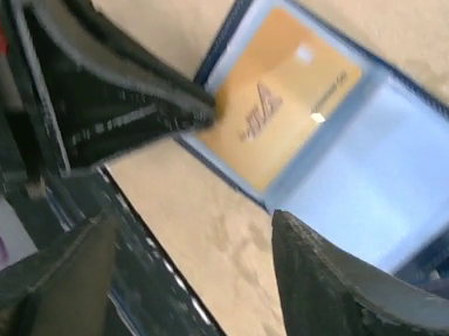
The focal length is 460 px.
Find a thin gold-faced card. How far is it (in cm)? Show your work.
Position in the image: (289, 79)
Edge pixels: (225, 160), (321, 37)
Apparent span = sqrt((321 - 225)**2 + (160 - 37)**2) = 156 px
Real span ~ 8.4 cm
Depth = focal length * real span / apparent span = 460 * 8.4 / 156 = 24.8 cm
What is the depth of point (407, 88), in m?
0.203
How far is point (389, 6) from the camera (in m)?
0.213
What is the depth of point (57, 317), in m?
0.085
